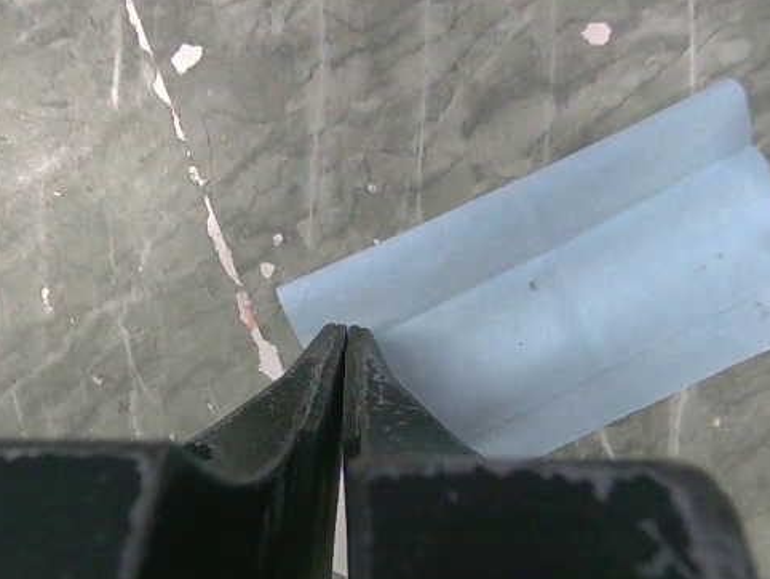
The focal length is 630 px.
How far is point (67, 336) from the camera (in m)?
0.166
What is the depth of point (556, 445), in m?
0.175
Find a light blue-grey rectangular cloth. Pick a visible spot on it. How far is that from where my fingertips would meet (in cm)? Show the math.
Where the fingertips would meet: at (377, 345), depth ≈ 14.9 cm
Light blue-grey rectangular cloth: at (617, 277), depth ≈ 17.4 cm
Forward = object depth - fingertip depth = 17.4 - 14.9 = 2.5 cm
Right of the fingertips ≈ 6.7 cm
Down from the fingertips ≈ -1.6 cm
Total distance = √(forward² + right² + down²) = √(2.5² + 6.7² + (-1.6)²) = 7.3 cm
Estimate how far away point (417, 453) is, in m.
0.078
